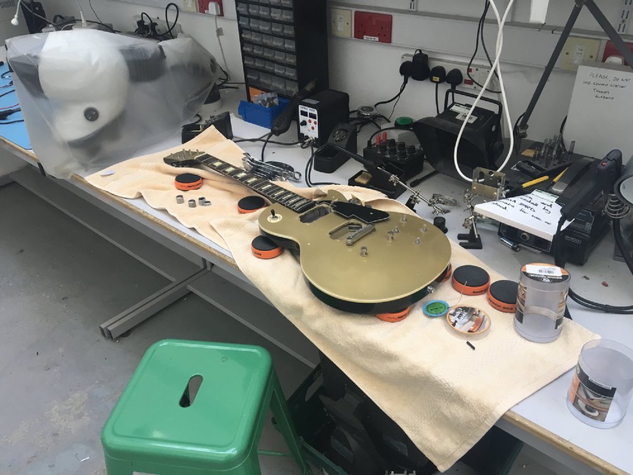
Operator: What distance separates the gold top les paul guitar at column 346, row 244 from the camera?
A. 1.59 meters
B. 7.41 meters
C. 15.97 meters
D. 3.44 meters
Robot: A
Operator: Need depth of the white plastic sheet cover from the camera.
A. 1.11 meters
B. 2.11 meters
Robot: B
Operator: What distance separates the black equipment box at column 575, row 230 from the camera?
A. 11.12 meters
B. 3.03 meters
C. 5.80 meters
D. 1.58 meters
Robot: D
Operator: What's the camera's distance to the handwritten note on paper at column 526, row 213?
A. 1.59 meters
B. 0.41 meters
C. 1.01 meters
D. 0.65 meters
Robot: A
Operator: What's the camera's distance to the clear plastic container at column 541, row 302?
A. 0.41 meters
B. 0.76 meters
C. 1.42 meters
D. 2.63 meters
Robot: C
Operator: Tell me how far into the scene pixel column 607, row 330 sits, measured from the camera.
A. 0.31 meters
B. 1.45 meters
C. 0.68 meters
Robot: B
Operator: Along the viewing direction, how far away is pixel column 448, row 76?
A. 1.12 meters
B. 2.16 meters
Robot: B
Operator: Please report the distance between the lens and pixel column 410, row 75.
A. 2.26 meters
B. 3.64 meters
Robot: A
